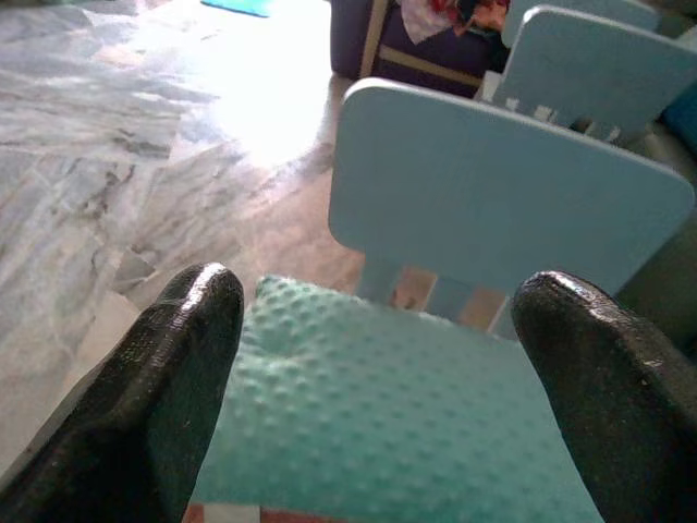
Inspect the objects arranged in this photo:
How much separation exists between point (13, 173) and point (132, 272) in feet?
1.59

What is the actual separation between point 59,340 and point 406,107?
0.83m

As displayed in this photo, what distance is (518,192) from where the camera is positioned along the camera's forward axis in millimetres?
472

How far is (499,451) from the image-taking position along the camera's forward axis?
382 millimetres

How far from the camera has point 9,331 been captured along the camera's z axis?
862 millimetres

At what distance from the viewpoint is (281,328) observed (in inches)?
18.01

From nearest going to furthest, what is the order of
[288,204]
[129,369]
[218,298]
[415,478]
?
1. [129,369]
2. [218,298]
3. [415,478]
4. [288,204]

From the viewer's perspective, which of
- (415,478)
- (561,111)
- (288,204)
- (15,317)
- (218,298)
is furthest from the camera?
(288,204)

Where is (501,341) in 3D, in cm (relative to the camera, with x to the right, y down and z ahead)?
(16.9, 9.5, 49.7)

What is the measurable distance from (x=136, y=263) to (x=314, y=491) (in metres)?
0.85

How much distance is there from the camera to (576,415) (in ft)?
0.26

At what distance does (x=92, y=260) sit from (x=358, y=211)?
80.0 centimetres

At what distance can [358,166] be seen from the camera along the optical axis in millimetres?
477

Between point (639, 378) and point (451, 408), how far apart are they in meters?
0.36

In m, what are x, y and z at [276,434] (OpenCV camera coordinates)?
(-0.065, 0.152, 0.375)

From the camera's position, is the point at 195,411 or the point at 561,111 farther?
the point at 561,111

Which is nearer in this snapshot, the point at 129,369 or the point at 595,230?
the point at 129,369

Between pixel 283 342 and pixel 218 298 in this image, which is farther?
pixel 283 342

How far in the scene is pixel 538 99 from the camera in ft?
3.31

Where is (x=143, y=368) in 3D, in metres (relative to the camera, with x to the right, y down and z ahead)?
(-0.030, 0.016, 0.062)

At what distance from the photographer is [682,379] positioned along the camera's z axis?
62 millimetres

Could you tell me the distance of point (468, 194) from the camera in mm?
480

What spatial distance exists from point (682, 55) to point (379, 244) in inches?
33.00
